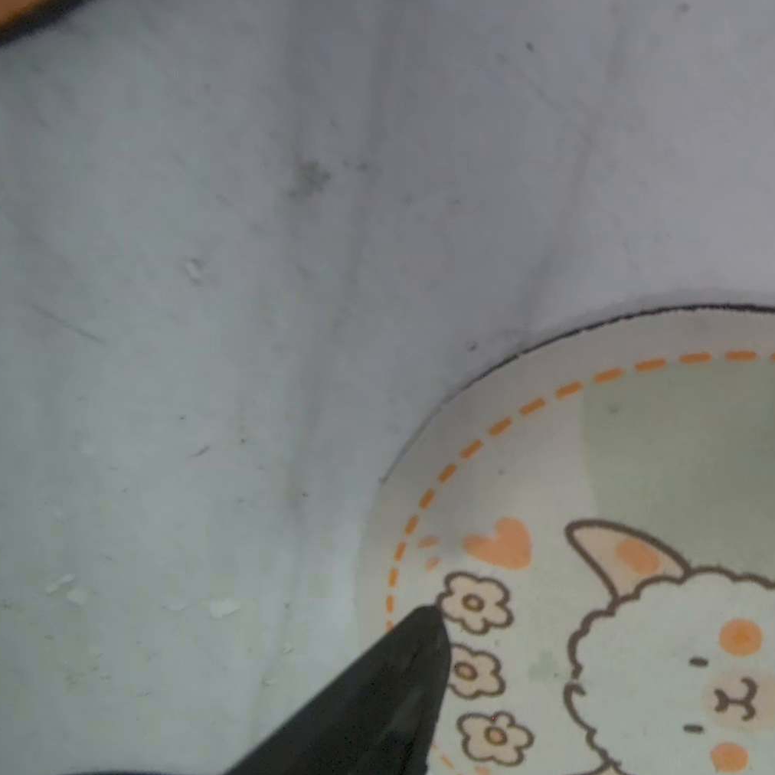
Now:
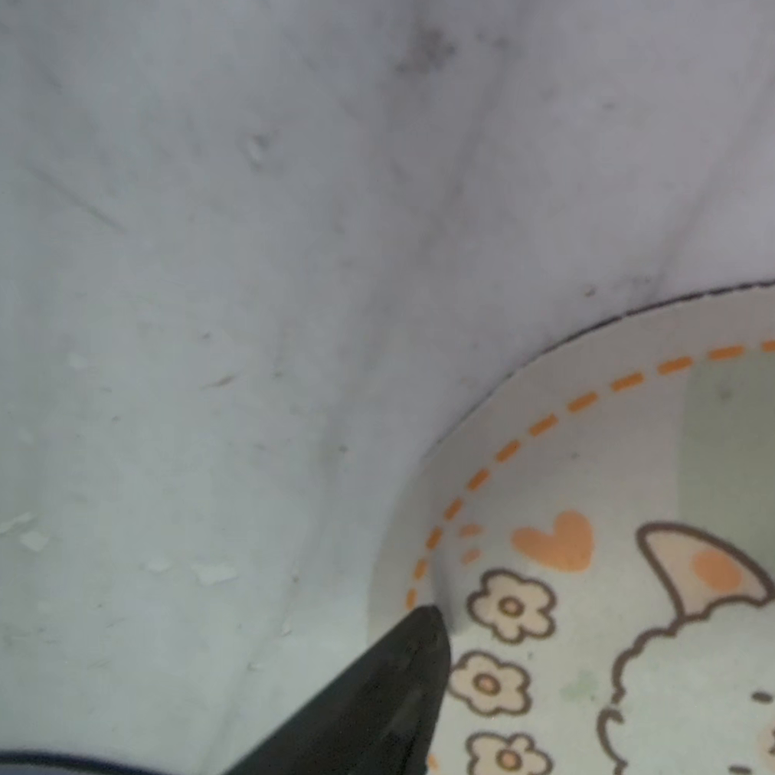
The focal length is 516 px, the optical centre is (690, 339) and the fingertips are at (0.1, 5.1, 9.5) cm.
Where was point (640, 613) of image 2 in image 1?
[581, 598]
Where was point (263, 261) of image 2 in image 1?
[215, 354]
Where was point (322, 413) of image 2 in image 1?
[282, 468]
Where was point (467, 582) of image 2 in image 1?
[433, 585]
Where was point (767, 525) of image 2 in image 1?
[672, 514]
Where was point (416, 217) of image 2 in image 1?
[326, 305]
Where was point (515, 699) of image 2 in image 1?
[490, 682]
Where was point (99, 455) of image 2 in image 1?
[116, 521]
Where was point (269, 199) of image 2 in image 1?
[211, 306]
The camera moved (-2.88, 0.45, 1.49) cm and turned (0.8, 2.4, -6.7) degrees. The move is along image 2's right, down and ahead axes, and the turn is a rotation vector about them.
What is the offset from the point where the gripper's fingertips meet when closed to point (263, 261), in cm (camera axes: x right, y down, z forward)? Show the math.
Match in image 1: (215, 354)
Lens distortion: small
With the camera's turn undone = (215, 354) rotated by (-0.8, -2.4, 6.7) degrees = (175, 303)
Parallax in x = 175 - 263 = -88 px
Pixels from centre = 175 - 690 = -515 px
Depth = (focal length * move right - pixels from centre * move ahead) / parallax = (516 * (-2.88) - (-515) * 1.49) / (-88) = (-1486.08 - (-767.35)) / (-88) = -718.73 / (-88) = 8.2 cm
Right of the camera = (x - centre x) * depth / focal length = (263 - 690) * 8.2 / 516 = -6.8 cm
Down from the camera = (y - centre y) * depth / focal length = (261 - 339) * 8.2 / 516 = -1.2 cm
Offset = (right, down, depth) - fingertips = (-6.8, -1.2, 8.2) - (0.1, 5.1, 9.5) = (-6.9, -6.3, -1.3) cm
Would closing now pinch that exact spot? no
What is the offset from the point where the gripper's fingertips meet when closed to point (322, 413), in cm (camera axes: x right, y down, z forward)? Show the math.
Match in image 1: (282, 468)
Lens distortion: small
With the camera's turn undone = (282, 468) rotated by (-0.8, -2.4, 6.7) degrees = (231, 429)
Parallax in x = 231 - 322 = -91 px
Pixels from centre = 231 - 690 = -459 px
Depth = (focal length * move right - pixels from centre * move ahead) / parallax = (516 * (-2.88) - (-459) * 1.49) / (-91) = (-1486.08 - (-683.91)) / (-91) = -802.17 / (-91) = 8.8 cm
Right of the camera = (x - centre x) * depth / focal length = (322 - 690) * 8.8 / 516 = -6.3 cm
Down from the camera = (y - centre y) * depth / focal length = (413 - 339) * 8.8 / 516 = 1.3 cm
Offset = (right, down, depth) - fingertips = (-6.3, 1.3, 8.8) - (0.1, 5.1, 9.5) = (-6.4, -3.8, -0.7) cm
Would closing now pinch that exact spot? no
